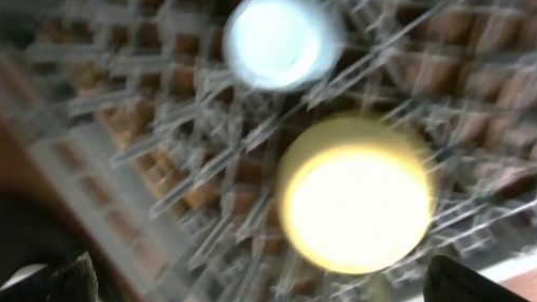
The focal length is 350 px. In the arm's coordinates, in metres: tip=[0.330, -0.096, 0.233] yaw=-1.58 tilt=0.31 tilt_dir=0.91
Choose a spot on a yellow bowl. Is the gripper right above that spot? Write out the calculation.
Yellow bowl: pixel (354, 189)
Going straight down, the gripper lands at: (315, 139)
Error right in the image ~ 0.029 m
Error up in the image ~ -0.029 m
Image right, in the arm's axes = (cos(yaw), sin(yaw)) = (cos(-1.58), sin(-1.58)) = (-0.009, -1.000)
Image up, in the arm's axes = (-sin(yaw), cos(yaw)) = (1.000, -0.009)
Move = error right * image right + error up * image up = 0.029 * (-0.009, -1.000) + (-0.029) * (1.000, -0.009) = (-0.029, -0.029) m
Goal = tip + move = (0.330, -0.096) + (-0.029, -0.029) = (0.301, -0.125) m
Length of the move = sqrt((-0.029)**2 + (-0.029)**2) = 0.041 m
Lined up (within 0.02 m)? 0.041 >= 0.02, so no
